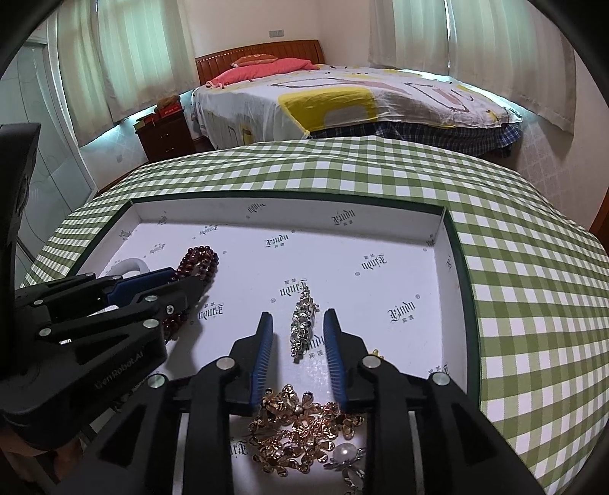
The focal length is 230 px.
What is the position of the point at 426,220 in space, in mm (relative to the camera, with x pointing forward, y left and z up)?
(150, -94, 30)

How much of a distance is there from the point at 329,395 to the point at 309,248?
10.6cm

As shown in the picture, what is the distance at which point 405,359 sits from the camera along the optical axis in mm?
112

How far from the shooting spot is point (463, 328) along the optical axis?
0.093 metres

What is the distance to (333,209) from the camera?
17.0 cm

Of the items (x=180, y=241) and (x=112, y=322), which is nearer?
(x=112, y=322)

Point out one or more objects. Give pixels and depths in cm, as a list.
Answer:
- rhinestone clip [302, 324]: 12.9 cm
- pearl brooch [345, 455]: 7.9 cm

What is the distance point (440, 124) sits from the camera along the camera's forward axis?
0.503m

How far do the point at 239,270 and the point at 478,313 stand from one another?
0.578 ft

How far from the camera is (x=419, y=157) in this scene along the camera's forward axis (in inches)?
12.23

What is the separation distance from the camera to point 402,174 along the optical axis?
225 mm

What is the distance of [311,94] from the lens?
0.368m

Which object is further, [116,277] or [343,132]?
[343,132]

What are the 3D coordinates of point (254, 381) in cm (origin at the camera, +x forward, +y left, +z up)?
(7.2, 1.4, -4.1)

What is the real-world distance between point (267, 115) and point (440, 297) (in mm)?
442

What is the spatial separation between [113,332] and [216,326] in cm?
7.7

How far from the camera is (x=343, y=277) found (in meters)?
0.154

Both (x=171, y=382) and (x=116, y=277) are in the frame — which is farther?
(x=116, y=277)
